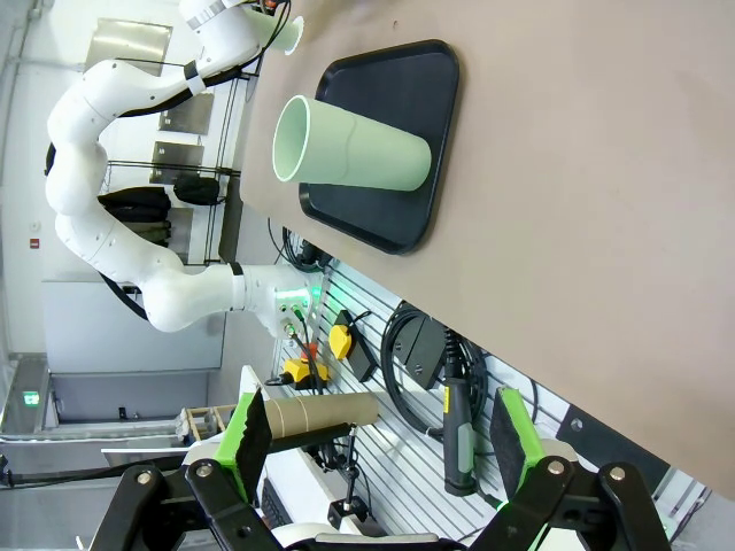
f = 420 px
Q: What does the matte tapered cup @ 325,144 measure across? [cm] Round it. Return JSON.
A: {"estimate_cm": 7}
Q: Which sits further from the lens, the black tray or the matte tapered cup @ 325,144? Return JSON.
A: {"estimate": "black tray"}
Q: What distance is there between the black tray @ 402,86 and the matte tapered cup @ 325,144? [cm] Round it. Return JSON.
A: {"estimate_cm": 20}
